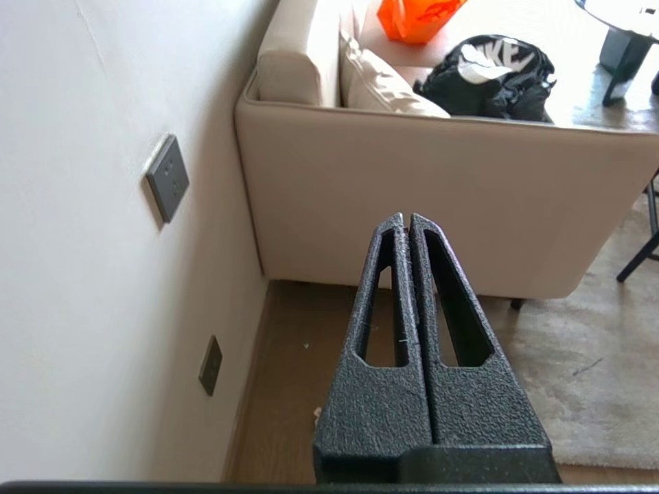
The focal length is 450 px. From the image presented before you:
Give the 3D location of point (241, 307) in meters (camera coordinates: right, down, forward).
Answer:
(-0.198, 0.139, 1.040)

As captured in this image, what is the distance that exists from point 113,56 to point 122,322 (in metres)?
0.279

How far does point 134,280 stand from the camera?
0.537 meters

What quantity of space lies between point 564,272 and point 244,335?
81.5cm

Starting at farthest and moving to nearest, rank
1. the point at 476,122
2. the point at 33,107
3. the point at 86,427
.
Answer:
the point at 476,122 > the point at 86,427 > the point at 33,107

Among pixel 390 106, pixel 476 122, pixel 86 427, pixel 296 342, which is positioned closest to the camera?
pixel 86 427

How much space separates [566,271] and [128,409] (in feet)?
3.309

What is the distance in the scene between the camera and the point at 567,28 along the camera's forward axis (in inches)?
108.90

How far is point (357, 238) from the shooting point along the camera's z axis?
3.531 feet

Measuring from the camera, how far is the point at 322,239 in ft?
3.570

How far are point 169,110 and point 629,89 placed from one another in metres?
2.576

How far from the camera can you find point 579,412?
1.124m

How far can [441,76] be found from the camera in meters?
1.224

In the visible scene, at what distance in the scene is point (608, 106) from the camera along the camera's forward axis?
2.171m

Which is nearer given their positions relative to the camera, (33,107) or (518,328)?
(33,107)

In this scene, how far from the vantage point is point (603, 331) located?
1276 mm

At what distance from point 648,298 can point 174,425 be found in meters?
1.426

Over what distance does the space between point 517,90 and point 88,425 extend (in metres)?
1.234

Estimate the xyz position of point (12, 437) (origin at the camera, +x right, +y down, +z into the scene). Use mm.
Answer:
(-245, 149, 367)

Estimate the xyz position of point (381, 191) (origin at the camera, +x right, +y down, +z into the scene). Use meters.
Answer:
(0.111, -0.117, 0.955)

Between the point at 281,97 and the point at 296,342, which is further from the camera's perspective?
the point at 296,342

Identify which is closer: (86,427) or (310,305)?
(86,427)

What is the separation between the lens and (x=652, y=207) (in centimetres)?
137.9
